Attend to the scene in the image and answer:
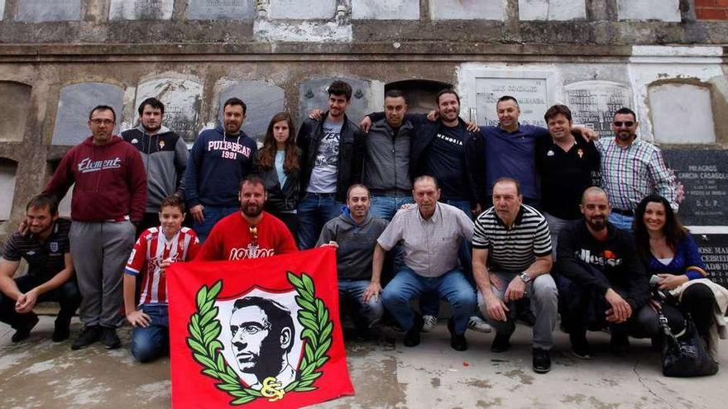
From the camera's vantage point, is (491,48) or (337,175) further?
(491,48)

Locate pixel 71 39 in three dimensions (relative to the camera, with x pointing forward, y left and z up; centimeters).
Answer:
(659, 427, 242)

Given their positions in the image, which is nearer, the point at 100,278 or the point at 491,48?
the point at 100,278

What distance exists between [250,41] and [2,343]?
4.66m

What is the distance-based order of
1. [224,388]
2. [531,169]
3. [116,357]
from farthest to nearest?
[531,169] → [116,357] → [224,388]

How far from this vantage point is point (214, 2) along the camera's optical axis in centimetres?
670

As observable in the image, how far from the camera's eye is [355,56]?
21.1 ft

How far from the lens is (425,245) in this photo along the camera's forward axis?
4.06 m

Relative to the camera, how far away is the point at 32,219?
4133 mm

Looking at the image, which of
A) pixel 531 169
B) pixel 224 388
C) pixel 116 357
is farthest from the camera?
pixel 531 169

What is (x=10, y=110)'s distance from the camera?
6.58 meters

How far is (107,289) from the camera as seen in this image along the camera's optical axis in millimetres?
4125

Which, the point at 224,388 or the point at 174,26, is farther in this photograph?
the point at 174,26

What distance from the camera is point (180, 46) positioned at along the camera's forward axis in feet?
21.1

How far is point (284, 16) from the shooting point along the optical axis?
6648 mm

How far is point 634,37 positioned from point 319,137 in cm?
503

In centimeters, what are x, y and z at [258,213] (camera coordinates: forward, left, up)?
(392, 91, -8)

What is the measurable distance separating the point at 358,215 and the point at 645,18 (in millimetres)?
5628

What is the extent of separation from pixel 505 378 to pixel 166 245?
3.01 meters

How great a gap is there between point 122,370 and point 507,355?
3.10 m

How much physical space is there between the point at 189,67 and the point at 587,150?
5.32 m

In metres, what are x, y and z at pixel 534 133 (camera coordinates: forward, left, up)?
(4.75, -1.80, 0.75)

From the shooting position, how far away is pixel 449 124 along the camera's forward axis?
190 inches
